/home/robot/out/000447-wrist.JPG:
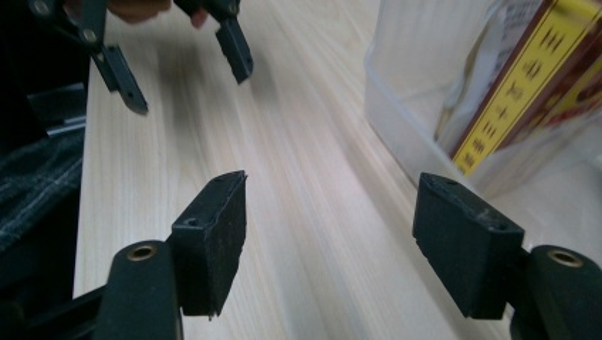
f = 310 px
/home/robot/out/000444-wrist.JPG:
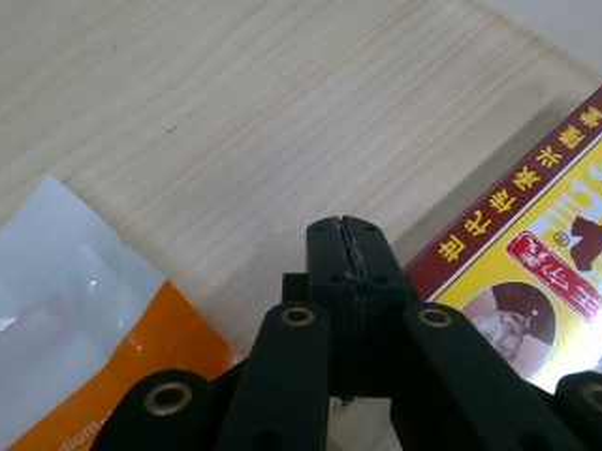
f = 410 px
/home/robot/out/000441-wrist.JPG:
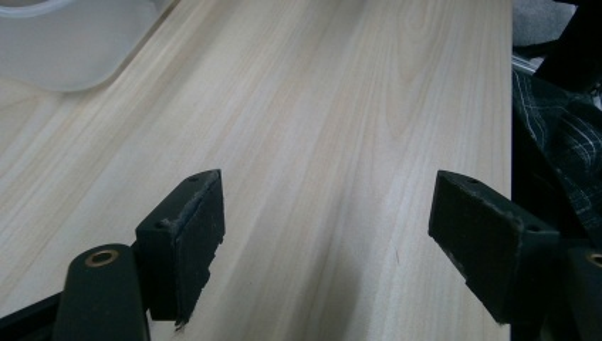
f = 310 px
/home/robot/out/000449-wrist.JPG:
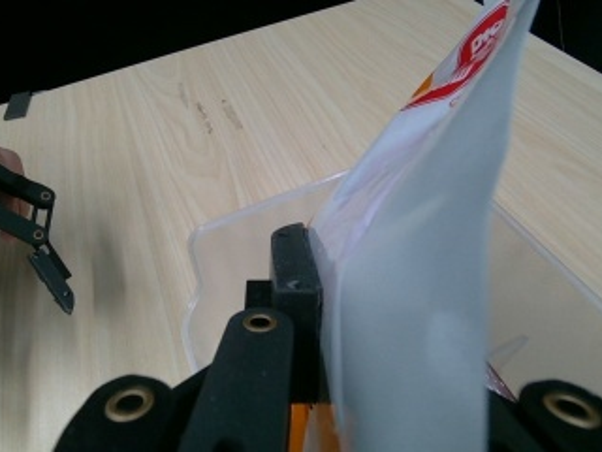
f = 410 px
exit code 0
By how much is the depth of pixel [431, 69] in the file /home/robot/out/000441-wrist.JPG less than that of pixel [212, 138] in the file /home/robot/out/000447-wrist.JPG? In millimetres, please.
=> 40 mm
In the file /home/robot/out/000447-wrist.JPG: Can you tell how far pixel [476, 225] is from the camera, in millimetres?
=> approximately 71 mm
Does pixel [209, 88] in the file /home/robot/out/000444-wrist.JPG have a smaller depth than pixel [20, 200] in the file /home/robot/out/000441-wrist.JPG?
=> no
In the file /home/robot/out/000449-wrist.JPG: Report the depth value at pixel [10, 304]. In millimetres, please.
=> approximately 264 mm
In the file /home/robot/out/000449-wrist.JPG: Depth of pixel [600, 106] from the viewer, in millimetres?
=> approximately 360 mm
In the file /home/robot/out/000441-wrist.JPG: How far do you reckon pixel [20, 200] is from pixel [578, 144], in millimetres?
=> approximately 343 mm
